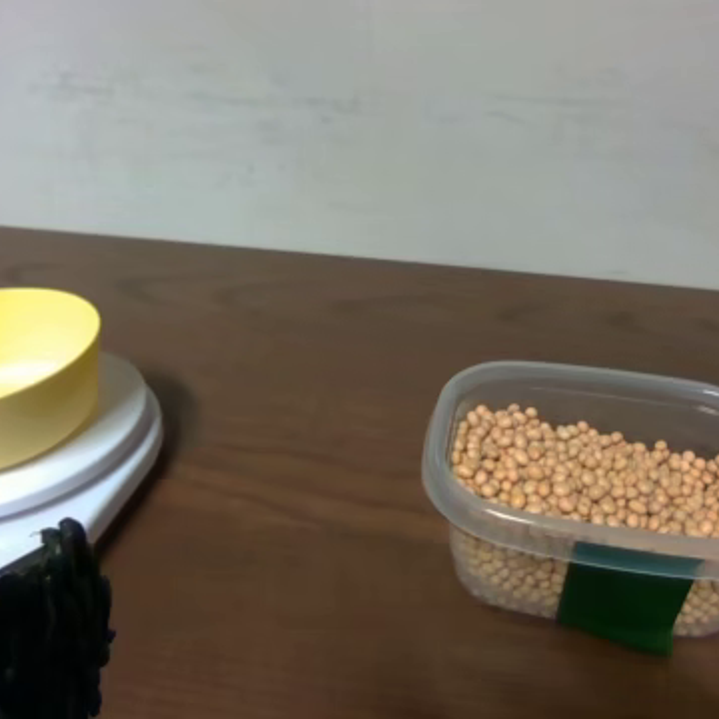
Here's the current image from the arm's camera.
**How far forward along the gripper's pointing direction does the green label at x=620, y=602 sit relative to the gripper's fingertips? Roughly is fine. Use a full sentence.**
Ignoring sideways offset, the green label at x=620, y=602 is ahead of the fingertips along the tool axis by 12 cm.

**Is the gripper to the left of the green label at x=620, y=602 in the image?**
yep

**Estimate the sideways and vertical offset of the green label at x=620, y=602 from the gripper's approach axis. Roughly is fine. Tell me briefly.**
Go 8 cm to the right and 13 cm down.

